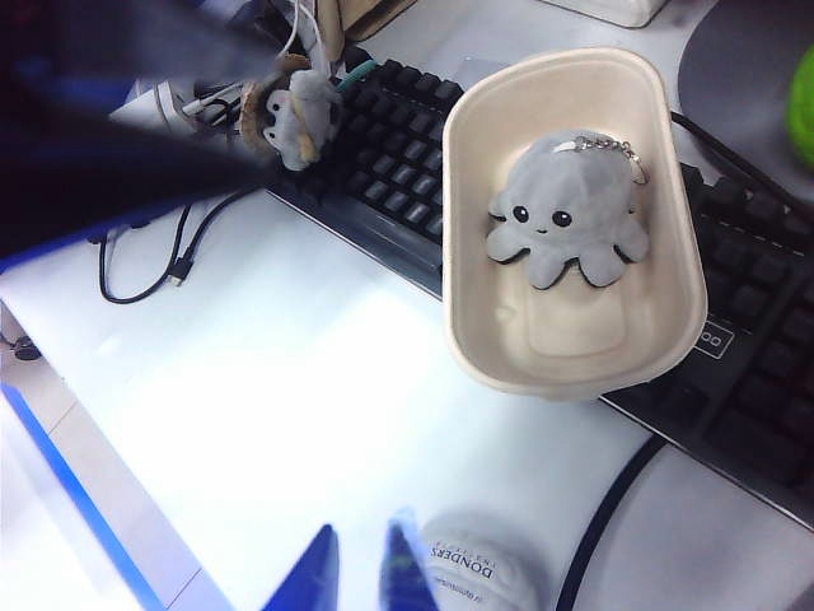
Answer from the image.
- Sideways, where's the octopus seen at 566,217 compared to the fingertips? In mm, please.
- 78 millimeters right
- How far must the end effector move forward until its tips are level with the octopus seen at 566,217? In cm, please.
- about 19.7 centimeters
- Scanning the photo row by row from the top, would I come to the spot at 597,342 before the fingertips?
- yes
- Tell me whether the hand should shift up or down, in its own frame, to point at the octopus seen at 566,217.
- down
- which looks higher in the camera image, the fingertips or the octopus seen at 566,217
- the octopus seen at 566,217
